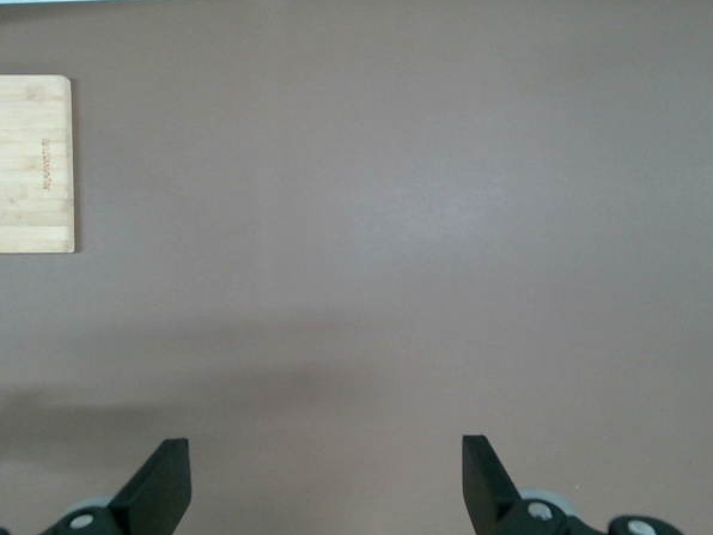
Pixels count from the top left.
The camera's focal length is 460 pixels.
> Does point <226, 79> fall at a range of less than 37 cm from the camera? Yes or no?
No.
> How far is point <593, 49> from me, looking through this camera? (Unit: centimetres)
Approximately 62.8 cm.
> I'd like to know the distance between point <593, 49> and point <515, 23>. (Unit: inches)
It comes to 4.5 in.
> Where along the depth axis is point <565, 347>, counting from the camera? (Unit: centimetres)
It's 64.0 cm away.
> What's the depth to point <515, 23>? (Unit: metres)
It's 0.628 m away.
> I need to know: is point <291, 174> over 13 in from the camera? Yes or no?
Yes.
